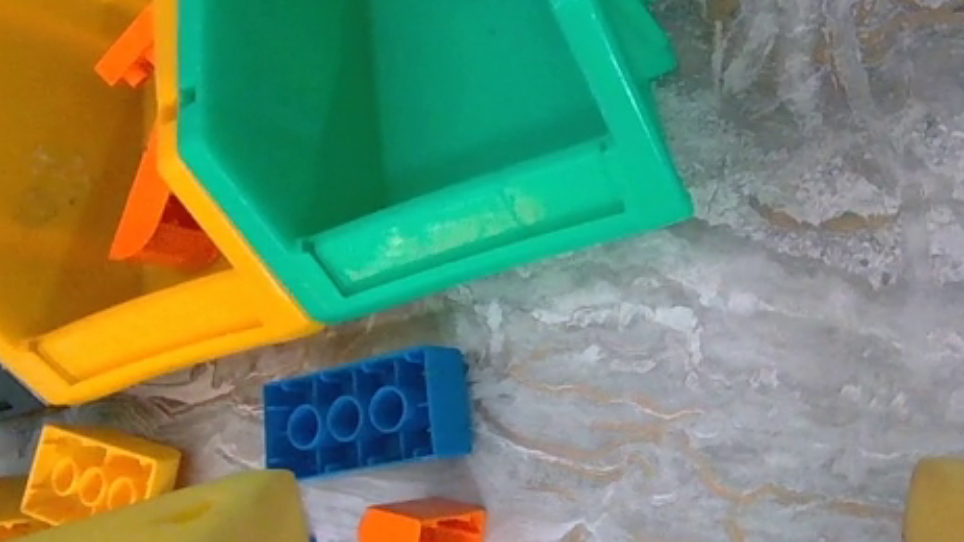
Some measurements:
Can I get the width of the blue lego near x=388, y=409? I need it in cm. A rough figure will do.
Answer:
3 cm
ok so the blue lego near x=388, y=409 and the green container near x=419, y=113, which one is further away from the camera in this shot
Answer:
the green container
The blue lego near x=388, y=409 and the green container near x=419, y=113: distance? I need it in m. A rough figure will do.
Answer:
0.10 m
